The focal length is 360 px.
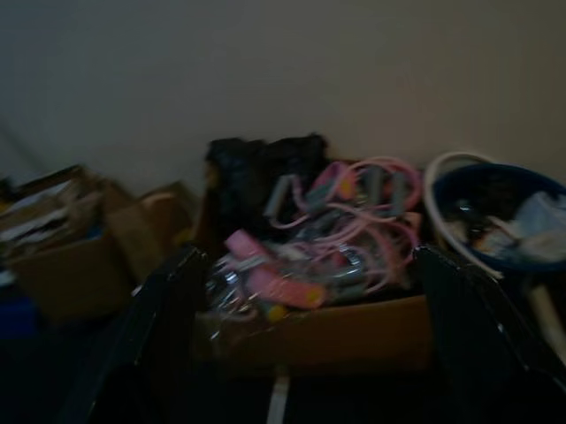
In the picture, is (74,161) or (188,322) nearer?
(188,322)

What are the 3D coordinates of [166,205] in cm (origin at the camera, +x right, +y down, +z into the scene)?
(-30.4, -1.0, 92.2)

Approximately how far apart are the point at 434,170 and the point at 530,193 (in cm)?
22.5

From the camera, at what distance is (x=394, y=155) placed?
86.7 centimetres

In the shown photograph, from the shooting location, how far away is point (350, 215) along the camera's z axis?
68.0 cm

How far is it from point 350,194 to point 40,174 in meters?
0.985

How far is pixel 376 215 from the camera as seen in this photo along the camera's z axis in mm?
680

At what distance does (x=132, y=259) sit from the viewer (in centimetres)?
91.4

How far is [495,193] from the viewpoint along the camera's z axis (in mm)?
771

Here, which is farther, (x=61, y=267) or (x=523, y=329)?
(x=61, y=267)

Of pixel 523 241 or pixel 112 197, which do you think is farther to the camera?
pixel 112 197

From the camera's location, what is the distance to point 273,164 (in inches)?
31.58

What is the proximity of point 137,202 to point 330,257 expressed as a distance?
518 mm

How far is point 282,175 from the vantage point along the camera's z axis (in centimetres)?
78.9

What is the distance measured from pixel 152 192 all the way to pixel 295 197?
19.38 inches

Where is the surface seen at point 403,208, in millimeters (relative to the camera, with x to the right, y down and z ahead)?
(221, -1, 682)

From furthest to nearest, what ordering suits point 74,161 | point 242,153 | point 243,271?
1. point 74,161
2. point 242,153
3. point 243,271

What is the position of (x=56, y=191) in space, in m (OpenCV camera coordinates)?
(-0.580, -0.045, 0.908)

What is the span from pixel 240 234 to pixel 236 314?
16.5 cm

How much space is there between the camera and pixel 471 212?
0.783 meters

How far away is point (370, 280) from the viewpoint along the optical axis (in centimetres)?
62.0

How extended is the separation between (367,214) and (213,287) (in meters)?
0.309

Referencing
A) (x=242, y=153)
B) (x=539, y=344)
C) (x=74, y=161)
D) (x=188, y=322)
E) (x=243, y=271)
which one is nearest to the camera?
(x=539, y=344)
